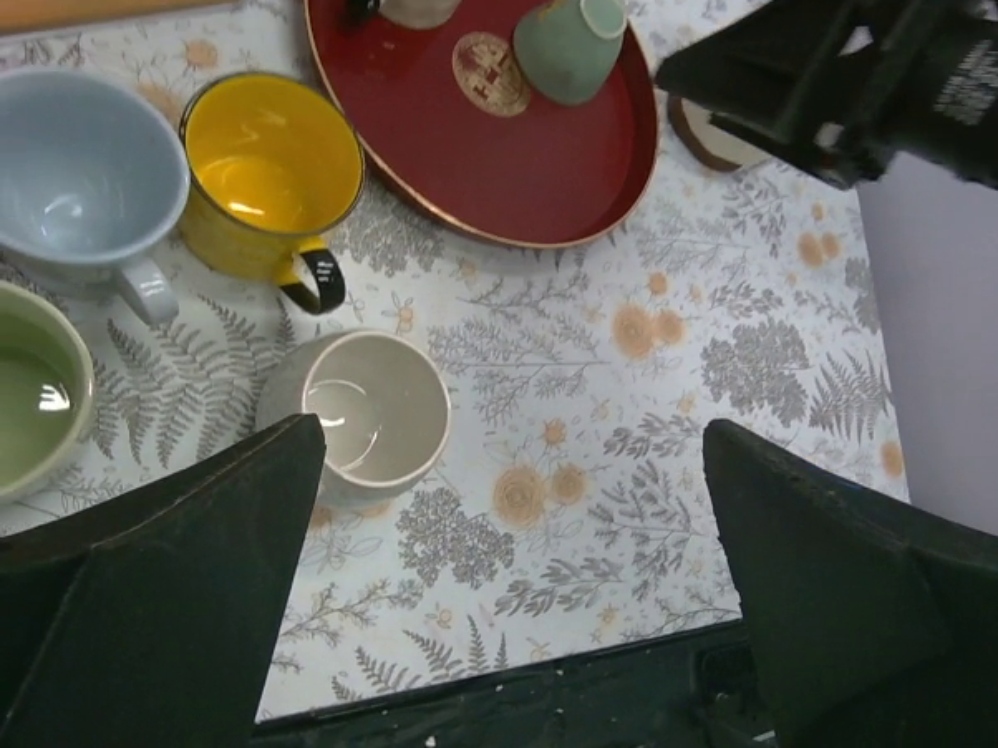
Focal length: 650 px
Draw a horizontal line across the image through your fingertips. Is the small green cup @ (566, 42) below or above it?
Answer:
above
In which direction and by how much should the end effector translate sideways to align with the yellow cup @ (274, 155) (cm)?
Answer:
left by 14.4
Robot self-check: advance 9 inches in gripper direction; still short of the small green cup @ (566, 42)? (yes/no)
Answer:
yes
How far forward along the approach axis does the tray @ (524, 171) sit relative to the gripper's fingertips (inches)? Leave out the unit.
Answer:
13.7
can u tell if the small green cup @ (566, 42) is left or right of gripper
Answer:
right
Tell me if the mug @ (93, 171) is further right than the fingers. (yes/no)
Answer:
no
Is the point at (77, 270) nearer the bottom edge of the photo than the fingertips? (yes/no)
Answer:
no
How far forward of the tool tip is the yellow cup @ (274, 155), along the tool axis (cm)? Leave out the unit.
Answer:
25.2
